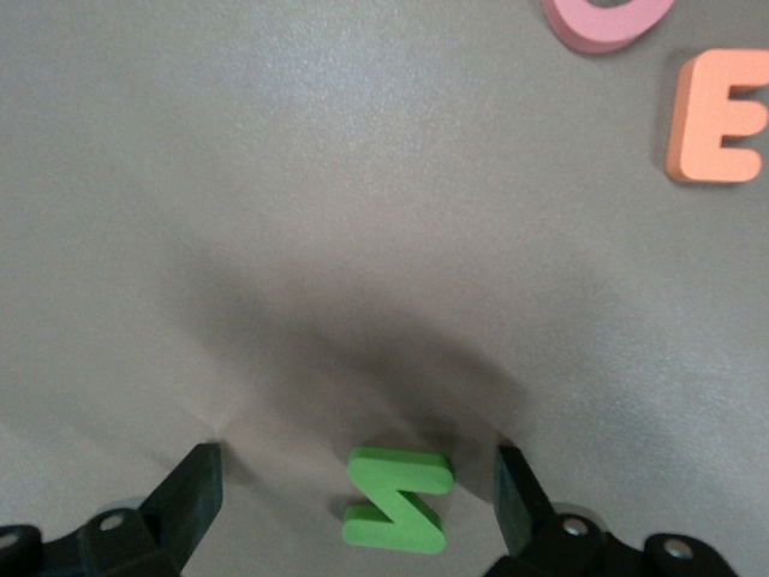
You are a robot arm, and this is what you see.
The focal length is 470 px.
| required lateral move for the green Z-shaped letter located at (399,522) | Right |
